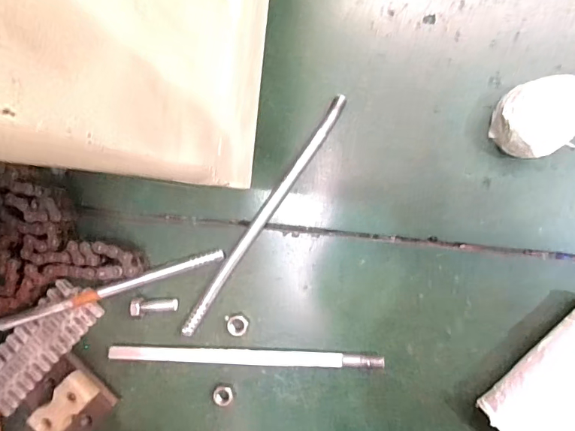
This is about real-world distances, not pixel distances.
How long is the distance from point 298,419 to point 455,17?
1.255 feet

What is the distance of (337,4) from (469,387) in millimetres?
355

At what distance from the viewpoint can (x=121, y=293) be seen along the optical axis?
0.417m

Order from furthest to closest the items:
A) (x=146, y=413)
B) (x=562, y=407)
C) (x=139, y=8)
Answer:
1. (x=146, y=413)
2. (x=562, y=407)
3. (x=139, y=8)

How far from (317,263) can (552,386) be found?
0.207 meters

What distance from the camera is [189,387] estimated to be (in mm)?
417

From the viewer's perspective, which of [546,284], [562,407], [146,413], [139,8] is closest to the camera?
[139,8]

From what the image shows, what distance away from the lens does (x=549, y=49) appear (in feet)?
1.209

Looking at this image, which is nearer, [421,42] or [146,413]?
[421,42]

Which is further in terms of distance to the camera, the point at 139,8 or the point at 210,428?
the point at 210,428

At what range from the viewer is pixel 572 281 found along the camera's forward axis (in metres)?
0.374

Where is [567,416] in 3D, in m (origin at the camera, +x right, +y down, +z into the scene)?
(0.215, 0.155, 0.339)

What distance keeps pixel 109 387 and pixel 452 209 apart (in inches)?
14.10

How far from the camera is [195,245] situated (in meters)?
0.414

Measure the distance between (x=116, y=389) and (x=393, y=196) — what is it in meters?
0.316

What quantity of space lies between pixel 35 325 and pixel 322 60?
0.362 metres

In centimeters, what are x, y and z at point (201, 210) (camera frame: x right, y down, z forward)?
(-8.2, -0.5, 41.8)

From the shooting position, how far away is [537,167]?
370mm

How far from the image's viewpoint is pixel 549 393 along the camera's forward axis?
0.342 meters

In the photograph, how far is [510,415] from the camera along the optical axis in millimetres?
342

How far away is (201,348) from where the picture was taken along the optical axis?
1.354 ft

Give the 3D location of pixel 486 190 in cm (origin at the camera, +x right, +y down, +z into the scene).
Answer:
(17.2, -2.2, 37.9)

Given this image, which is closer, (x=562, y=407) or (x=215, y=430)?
(x=562, y=407)
